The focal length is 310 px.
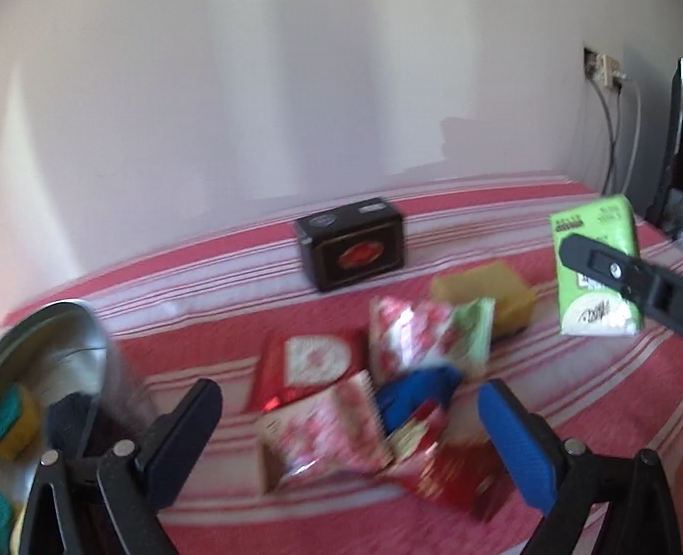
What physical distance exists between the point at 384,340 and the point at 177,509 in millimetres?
174

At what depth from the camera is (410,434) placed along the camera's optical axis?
13.8 cm

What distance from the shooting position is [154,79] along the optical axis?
288 millimetres

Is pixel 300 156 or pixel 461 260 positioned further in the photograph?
pixel 300 156

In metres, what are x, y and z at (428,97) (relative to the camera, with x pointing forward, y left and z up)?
(0.400, -0.130, 0.275)

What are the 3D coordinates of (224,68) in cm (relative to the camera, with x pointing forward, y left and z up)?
(31.1, 15.0, 26.9)

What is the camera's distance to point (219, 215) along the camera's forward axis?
16.92 inches

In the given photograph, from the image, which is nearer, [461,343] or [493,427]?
[493,427]

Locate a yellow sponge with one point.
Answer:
(483, 291)

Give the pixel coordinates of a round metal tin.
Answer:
(28,402)

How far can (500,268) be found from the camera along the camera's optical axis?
0.751ft

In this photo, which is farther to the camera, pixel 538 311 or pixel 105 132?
pixel 105 132

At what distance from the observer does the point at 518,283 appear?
212 mm

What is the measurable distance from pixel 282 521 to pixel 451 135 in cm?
52.7

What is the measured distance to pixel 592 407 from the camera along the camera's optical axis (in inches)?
5.88

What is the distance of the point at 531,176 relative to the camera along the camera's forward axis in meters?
0.508

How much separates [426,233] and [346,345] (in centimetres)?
21.4

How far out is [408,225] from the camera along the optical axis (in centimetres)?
37.0

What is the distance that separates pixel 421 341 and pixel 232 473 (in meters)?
0.143

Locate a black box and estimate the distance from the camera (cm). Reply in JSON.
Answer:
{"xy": [352, 243], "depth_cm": 26.3}
